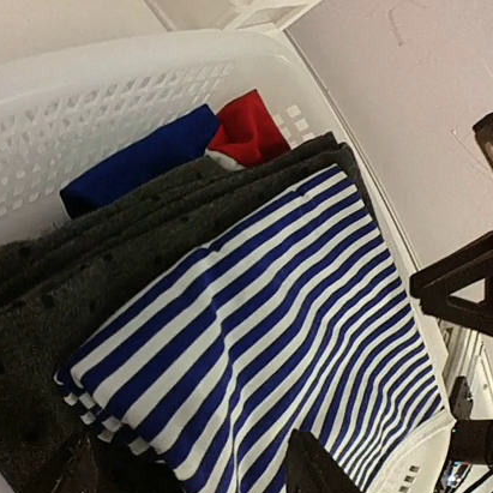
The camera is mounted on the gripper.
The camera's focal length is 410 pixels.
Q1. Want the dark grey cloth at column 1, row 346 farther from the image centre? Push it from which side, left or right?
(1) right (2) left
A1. (1)

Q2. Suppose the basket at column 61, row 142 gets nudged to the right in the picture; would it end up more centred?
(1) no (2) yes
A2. (2)

